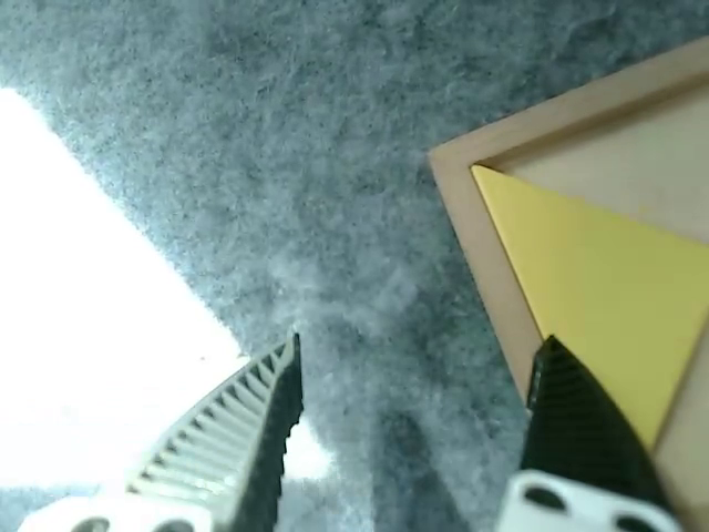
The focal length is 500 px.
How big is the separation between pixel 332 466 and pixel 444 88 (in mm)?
123

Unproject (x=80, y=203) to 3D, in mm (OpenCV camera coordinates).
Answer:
(-103, -24, 191)

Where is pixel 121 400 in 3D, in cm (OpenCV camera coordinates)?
(-7.8, 4.5, 16.9)

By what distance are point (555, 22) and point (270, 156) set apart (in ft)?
0.333

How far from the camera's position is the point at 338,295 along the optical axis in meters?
0.157

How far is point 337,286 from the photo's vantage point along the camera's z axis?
0.517 feet

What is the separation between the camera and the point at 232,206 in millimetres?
174

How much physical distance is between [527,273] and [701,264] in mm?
42

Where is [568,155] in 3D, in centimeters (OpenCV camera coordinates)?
(6.3, -3.2, 14.6)

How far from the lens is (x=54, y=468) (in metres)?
0.170

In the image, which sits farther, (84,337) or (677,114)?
(84,337)

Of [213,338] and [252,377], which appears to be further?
[213,338]

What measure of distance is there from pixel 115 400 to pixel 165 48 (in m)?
0.133

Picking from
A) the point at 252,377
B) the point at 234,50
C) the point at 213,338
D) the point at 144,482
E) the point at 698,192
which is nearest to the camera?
the point at 144,482

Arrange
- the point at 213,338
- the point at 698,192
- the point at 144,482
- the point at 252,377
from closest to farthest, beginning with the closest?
the point at 144,482
the point at 252,377
the point at 698,192
the point at 213,338

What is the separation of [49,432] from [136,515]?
128 millimetres

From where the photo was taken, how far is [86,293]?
18.2cm

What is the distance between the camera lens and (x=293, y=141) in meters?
0.173

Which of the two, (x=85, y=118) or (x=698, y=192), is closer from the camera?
(x=698, y=192)

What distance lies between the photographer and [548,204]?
0.464 feet

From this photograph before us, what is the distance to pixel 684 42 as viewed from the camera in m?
0.147

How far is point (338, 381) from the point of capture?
0.151 m

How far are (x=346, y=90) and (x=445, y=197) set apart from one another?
5.6cm
